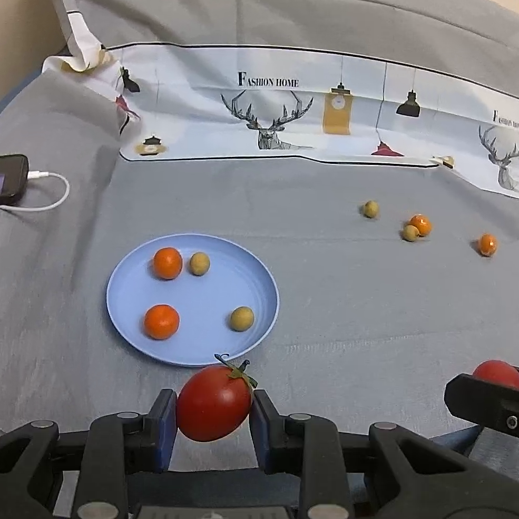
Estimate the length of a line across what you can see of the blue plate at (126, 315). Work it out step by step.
Physical size: about 19.6 cm
Edge pixels: (106, 288), (278, 312)
Apparent size = sqrt((278 - 106)^2 + (312 - 288)^2) = 174 px
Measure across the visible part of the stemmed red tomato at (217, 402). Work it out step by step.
Physical size: about 2.5 cm
Edge pixels: (200, 369), (232, 431)
Apparent size = sqrt((232 - 200)^2 + (431 - 369)^2) = 70 px
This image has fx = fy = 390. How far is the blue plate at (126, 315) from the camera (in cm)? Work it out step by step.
Depth = focal length * physical size / apparent size = 390 * 19.6 / 174 = 43.9 cm
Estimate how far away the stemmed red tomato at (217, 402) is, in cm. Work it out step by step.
Depth = focal length * physical size / apparent size = 390 * 2.5 / 70 = 13.9 cm
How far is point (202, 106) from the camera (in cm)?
70.4
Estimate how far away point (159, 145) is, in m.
0.692
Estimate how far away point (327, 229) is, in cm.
57.0
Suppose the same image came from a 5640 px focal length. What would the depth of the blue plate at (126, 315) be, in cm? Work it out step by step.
Depth = focal length * physical size / apparent size = 5640 * 19.6 / 174 = 635.3 cm
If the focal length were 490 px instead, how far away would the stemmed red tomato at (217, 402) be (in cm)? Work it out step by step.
Depth = focal length * physical size / apparent size = 490 * 2.5 / 70 = 17.5 cm
